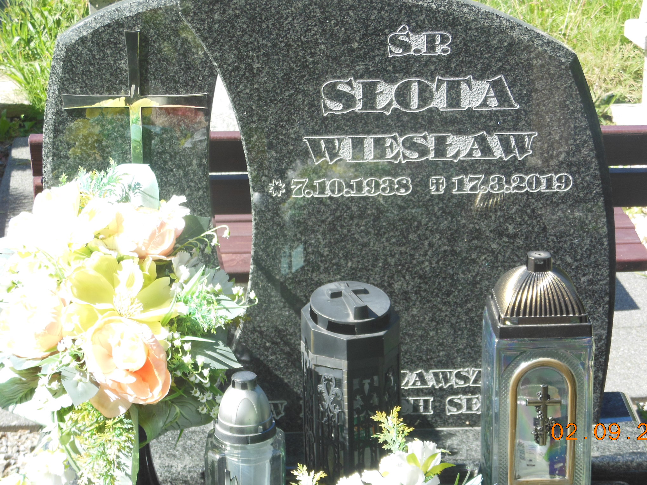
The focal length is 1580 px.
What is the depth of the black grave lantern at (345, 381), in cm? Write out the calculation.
Edge pixels: (348, 281), (354, 472)
Physical size ≈ 26.8 cm
Size in pixels = √((354 - 348)² + (472 - 281)²) = 191 px
Distance from the camera = focal length × physical size / size in pixels = 1580 × 26.8 / 191 = 221.7 cm
